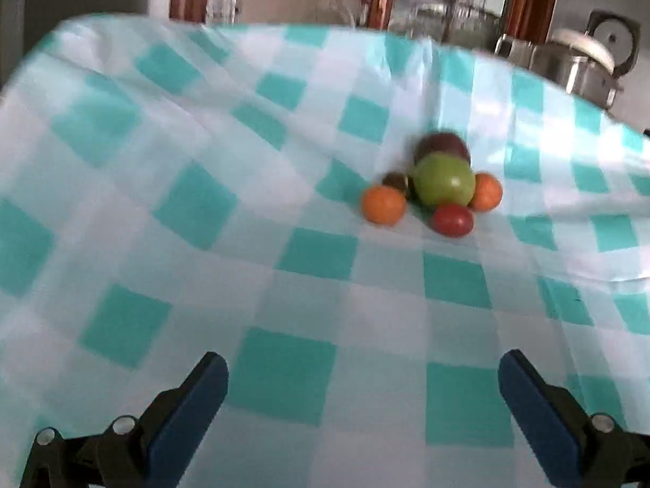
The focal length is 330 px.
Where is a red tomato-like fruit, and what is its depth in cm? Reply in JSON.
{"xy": [452, 220], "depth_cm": 29.2}
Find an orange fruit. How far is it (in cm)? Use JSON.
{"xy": [383, 205], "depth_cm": 28.3}
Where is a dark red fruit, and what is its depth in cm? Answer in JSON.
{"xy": [443, 145], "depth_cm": 33.7}
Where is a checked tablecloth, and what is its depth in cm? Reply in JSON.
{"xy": [291, 382], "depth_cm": 17.2}
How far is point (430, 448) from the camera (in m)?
0.15
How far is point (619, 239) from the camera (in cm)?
30.2
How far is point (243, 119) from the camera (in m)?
0.26
